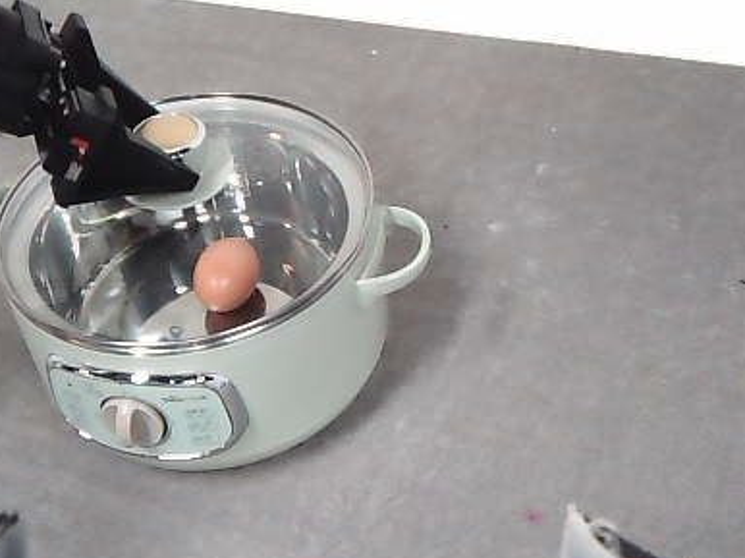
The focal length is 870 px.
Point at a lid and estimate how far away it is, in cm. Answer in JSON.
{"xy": [99, 273], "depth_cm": 61.9}
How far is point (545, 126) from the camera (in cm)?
77.3
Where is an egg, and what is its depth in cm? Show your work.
Position in the image: (228, 265)
Edge pixels: (226, 238), (226, 311)
Size in the image = 311 − 238 = 73 px
Real size ≈ 5.0 cm
Distance = focal length × real size / size in the image = 870 × 5.0 / 73 = 59.6 cm
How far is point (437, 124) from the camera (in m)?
0.793
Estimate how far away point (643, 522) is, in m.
0.523
